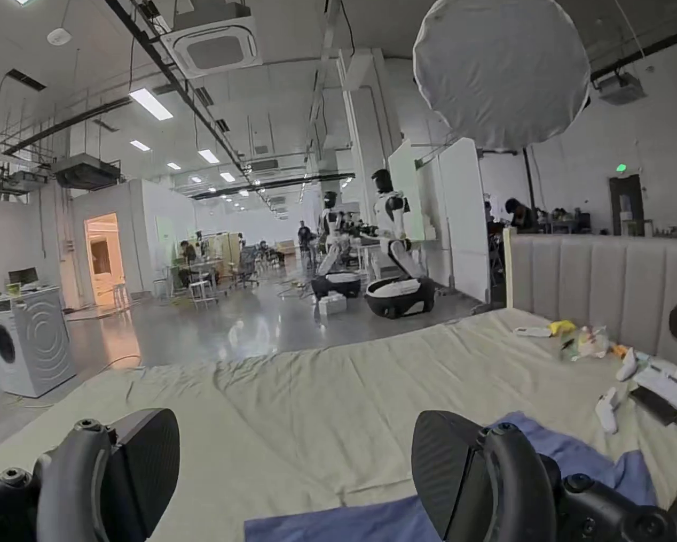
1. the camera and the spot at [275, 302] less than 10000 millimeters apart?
yep
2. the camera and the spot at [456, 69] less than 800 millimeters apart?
nope
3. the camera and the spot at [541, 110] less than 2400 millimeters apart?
yep
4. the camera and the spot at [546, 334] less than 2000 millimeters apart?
yep
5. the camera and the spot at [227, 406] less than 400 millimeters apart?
nope
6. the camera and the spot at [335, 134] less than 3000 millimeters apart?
nope
